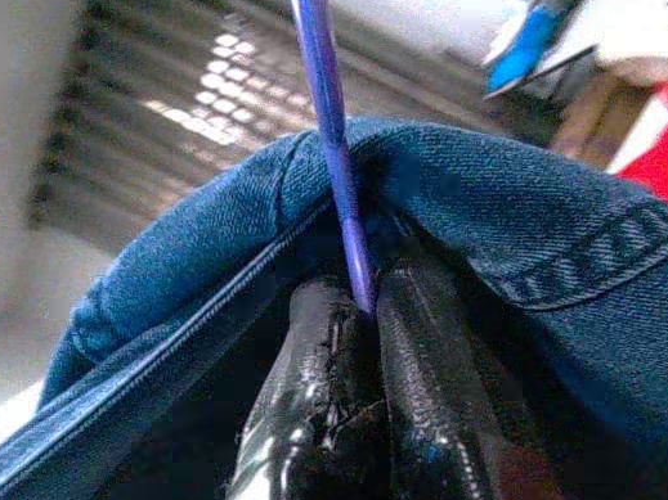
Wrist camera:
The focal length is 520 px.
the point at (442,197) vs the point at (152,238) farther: the point at (152,238)
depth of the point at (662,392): 3.0 inches
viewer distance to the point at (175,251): 4.3 inches
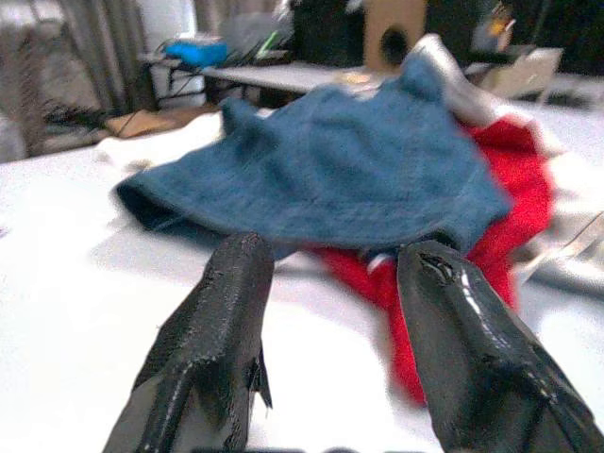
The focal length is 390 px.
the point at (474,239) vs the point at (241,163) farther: the point at (241,163)
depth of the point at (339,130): 14.2 inches
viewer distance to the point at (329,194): 11.8 inches
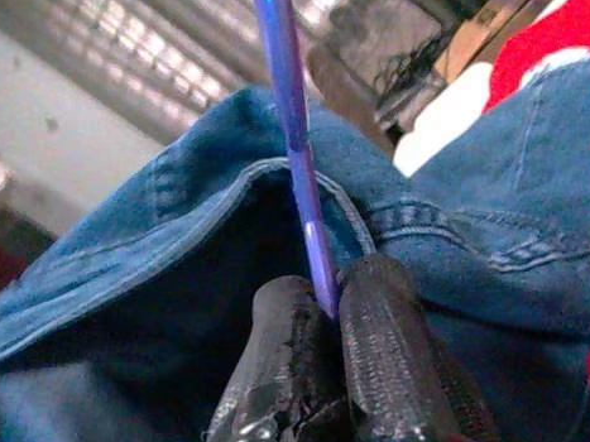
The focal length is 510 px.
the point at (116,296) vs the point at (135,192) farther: the point at (135,192)
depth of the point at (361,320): 2.8 inches
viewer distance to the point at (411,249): 5.4 inches
